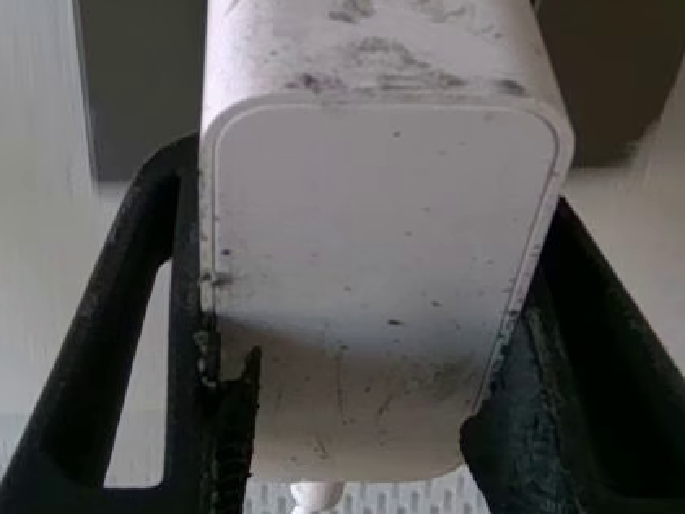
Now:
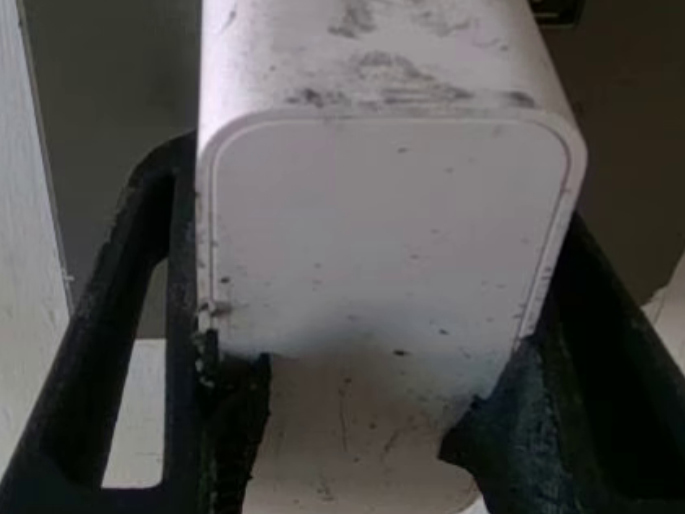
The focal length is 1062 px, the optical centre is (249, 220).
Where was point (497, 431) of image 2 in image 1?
on the gripper
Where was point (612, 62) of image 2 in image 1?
out of view
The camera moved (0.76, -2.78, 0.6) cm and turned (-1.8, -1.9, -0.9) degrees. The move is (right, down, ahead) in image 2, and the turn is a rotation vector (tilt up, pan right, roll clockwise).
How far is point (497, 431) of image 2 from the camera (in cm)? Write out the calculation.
In image 1: it moves with the camera, so can't triangulate
Depth ≈ 10.0 cm
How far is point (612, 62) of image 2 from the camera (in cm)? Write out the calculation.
In image 1: out of view, so can't triangulate
Depth ≈ 12.4 cm
